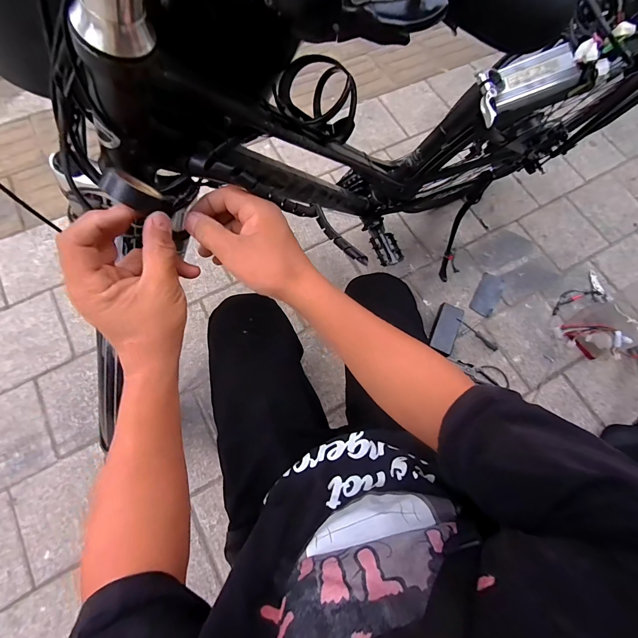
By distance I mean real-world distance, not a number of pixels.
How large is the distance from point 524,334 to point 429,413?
901mm

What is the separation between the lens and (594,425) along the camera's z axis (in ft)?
3.16

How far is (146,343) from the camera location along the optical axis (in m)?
0.30

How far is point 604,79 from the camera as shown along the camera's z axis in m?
0.46

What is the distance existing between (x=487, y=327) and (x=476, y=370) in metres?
0.15

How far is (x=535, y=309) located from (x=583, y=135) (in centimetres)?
54.9

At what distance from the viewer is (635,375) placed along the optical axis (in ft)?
3.34

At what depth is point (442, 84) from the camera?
137.7 cm

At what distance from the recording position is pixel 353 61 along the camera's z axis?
1.52 metres

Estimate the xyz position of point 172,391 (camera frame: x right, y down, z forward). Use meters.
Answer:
(-0.145, 0.071, 0.337)

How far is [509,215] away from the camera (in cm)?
124.3

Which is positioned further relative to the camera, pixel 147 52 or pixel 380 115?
pixel 380 115

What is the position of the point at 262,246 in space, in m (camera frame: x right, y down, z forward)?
(-0.054, -0.070, 0.322)

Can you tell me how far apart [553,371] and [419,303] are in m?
0.45

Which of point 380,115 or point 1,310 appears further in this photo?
point 380,115

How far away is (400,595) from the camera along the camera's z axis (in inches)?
9.60

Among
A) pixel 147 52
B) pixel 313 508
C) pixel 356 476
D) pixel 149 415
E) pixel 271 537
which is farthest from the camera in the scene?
pixel 356 476

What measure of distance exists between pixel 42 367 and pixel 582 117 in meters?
1.59

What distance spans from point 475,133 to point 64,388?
121.9 cm

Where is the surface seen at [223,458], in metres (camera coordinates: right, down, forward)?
(-0.136, 0.198, 0.488)

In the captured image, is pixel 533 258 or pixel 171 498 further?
pixel 533 258

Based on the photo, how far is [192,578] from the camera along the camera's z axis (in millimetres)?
829

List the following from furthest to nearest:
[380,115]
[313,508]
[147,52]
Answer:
1. [380,115]
2. [313,508]
3. [147,52]
